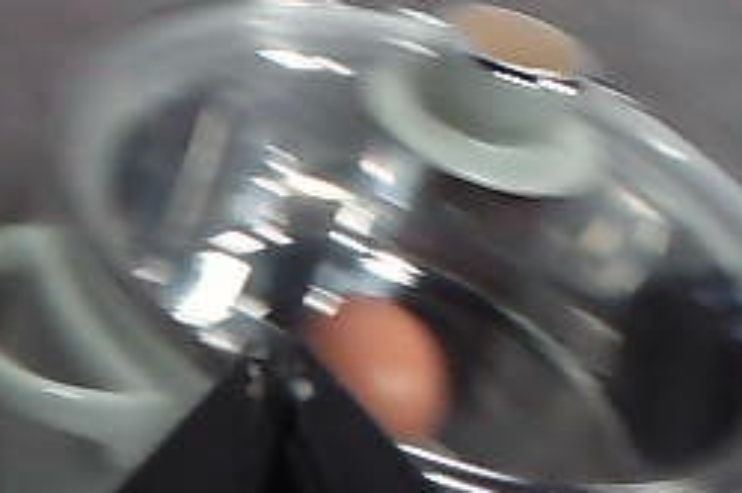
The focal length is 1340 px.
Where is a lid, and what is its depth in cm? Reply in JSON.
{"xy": [292, 161], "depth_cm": 47.7}
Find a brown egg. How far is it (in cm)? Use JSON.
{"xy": [378, 345], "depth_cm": 40.6}
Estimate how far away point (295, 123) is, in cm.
47.7
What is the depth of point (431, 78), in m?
0.372
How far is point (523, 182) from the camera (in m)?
0.357
